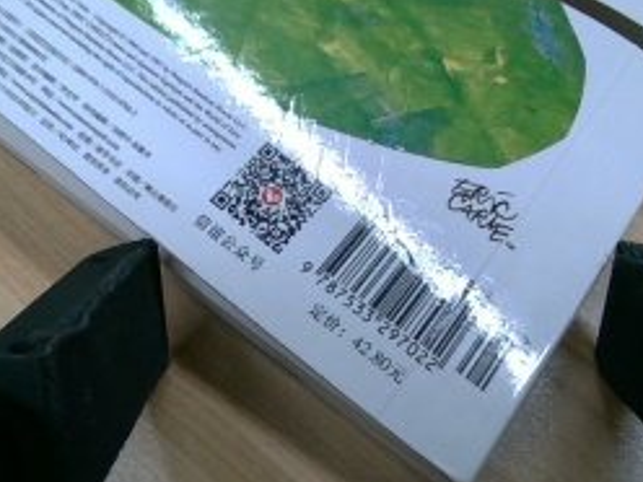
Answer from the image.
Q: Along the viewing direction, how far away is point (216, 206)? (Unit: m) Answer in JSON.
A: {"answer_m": 0.103}
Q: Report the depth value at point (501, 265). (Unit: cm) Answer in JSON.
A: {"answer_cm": 10.0}
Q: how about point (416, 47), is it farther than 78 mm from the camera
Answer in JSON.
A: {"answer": true}
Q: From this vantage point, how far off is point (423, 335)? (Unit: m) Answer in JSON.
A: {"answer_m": 0.095}
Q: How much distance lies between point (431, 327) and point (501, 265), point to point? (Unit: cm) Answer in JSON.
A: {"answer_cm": 1.8}
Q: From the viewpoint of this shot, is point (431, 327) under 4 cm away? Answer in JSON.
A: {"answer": false}
